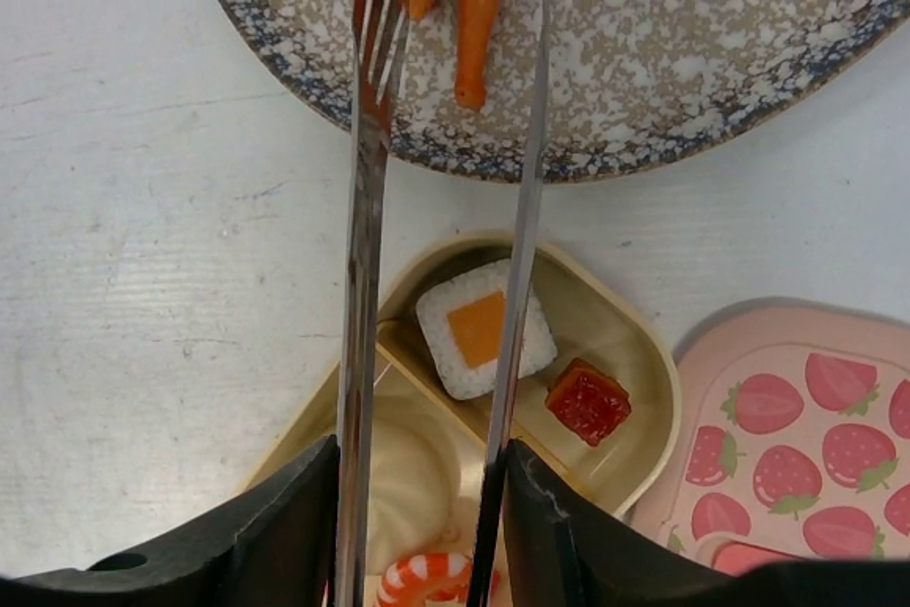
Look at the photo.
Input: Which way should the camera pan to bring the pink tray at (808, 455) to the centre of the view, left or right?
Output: right
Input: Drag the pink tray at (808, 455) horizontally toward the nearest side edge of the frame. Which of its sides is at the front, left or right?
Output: right
